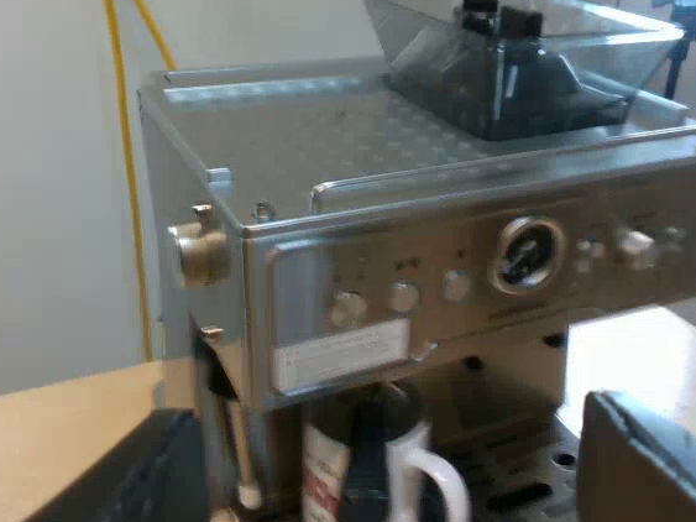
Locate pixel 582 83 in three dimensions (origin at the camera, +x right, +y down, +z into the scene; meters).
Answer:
(0.132, -0.100, 0.424)

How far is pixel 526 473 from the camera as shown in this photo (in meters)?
0.559

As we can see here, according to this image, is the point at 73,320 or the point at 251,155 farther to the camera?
the point at 73,320

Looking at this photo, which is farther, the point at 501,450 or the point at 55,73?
the point at 55,73

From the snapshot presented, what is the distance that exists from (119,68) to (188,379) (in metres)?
0.587

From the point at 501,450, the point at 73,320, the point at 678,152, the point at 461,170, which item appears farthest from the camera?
the point at 73,320

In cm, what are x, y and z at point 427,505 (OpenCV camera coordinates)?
(5.6, 17.4, 53.0)

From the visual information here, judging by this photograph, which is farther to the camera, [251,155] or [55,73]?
[55,73]

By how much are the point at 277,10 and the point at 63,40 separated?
10.40 inches

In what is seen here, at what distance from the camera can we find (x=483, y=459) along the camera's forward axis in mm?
572

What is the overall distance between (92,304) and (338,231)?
83.6 cm

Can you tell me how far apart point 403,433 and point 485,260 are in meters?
0.139

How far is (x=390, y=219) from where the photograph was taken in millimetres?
338

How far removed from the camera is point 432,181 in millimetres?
359

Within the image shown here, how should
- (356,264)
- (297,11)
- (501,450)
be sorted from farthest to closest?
1. (297,11)
2. (501,450)
3. (356,264)

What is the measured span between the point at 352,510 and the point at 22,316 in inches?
32.50

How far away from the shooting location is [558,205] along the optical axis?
37.9 cm

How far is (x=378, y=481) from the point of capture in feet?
1.165

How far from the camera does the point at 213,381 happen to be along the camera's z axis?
0.452 meters

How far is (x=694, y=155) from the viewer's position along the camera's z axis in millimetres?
405

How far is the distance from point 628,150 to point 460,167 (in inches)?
4.09

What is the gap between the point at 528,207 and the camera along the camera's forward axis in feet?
1.218

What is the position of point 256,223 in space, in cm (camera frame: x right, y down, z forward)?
(-3.8, -1.6, 31.6)
